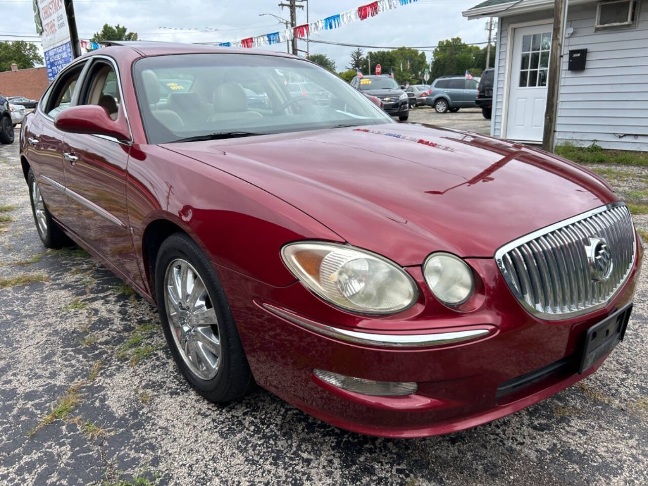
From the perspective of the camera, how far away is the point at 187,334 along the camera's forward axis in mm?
2236

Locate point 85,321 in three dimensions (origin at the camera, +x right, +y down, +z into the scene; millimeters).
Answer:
(-1430, 473, 3051)

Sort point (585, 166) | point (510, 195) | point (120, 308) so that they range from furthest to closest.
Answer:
point (585, 166) > point (120, 308) > point (510, 195)

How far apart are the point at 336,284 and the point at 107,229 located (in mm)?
1786

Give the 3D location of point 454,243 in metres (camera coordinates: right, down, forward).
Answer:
(0.40, 0.00, 1.57)

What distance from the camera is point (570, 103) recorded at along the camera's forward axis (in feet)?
30.9

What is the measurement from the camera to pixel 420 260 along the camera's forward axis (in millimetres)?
1515

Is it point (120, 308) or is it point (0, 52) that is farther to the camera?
point (0, 52)

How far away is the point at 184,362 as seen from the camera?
2316mm

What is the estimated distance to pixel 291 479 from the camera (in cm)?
179

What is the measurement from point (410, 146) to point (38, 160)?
3.09 m

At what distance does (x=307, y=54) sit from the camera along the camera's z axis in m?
30.2

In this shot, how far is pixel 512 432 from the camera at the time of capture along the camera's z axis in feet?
6.54

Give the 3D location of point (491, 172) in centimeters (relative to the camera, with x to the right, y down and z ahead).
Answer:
(68, -29, 206)

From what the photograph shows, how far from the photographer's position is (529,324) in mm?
1566

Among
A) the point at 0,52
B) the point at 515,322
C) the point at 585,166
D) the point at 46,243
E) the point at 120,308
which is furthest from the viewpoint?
the point at 0,52

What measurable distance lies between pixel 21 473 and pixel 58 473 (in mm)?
137

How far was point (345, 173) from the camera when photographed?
1967 millimetres

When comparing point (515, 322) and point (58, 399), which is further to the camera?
point (58, 399)

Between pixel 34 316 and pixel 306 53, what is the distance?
27.9 meters

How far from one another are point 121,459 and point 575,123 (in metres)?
9.82

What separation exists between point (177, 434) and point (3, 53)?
76.3 m

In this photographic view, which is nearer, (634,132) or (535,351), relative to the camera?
(535,351)
